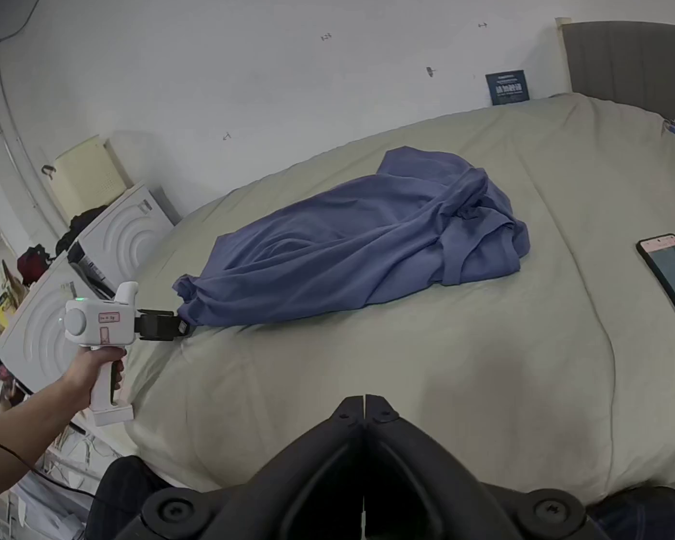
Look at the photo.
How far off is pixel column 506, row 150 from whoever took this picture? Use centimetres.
Depth: 45.6 cm.
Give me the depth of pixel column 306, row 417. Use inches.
Maybe 9.4 in.
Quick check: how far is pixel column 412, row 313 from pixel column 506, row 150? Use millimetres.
Around 432 mm, point to point.
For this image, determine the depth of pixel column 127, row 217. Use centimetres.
Pixel column 127, row 217 sits about 119.8 cm away.
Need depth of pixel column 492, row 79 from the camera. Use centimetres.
I'd say 81.9 cm.
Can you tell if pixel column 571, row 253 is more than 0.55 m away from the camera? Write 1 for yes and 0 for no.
0
